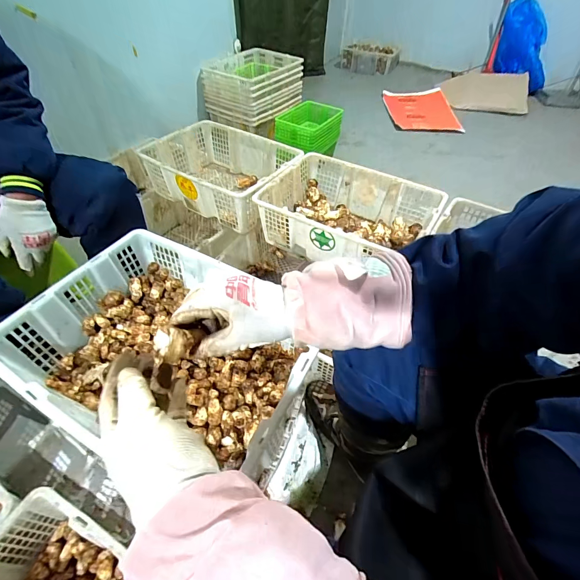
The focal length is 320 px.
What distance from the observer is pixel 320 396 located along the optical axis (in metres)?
0.80

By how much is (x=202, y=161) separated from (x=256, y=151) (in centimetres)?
30.0

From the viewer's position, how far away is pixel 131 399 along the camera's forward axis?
26.6 centimetres

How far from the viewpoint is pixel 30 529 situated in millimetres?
581

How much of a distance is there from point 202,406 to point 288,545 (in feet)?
1.24

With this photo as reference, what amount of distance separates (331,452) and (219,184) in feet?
3.43

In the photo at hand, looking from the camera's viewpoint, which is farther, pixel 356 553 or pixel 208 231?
pixel 208 231

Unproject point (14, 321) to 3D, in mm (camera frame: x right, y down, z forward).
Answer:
(-461, 53, 531)

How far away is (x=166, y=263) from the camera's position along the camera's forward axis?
2.331ft

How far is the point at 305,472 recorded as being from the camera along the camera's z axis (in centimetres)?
72.4

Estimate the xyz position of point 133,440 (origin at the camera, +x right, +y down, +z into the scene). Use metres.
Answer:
(-0.123, 0.118, 0.249)

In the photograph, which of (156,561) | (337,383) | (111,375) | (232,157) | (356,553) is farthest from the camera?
(232,157)

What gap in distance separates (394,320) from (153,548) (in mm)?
268

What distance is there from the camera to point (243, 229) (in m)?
1.05

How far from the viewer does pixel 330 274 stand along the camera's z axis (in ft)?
1.08

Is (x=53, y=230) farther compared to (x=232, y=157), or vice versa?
(x=232, y=157)

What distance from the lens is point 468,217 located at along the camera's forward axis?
36.89 inches

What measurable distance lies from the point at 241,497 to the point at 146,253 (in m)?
0.60

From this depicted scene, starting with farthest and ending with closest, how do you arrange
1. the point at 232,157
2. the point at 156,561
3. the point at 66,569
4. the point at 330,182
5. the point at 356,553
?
the point at 232,157 → the point at 330,182 → the point at 66,569 → the point at 356,553 → the point at 156,561

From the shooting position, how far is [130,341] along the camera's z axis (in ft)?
2.15

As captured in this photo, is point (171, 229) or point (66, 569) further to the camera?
point (171, 229)

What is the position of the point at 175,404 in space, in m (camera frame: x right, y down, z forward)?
(-0.119, 0.119, 0.330)

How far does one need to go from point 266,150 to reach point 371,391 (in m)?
1.03
